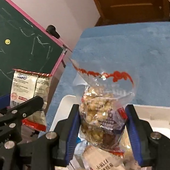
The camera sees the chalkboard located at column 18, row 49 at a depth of 721 mm.
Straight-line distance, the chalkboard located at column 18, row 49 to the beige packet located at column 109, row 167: 716 mm.
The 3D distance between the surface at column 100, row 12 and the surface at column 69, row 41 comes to 702 mm.
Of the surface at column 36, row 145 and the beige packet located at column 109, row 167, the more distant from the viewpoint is the beige packet located at column 109, row 167.
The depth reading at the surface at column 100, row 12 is 1725 mm.
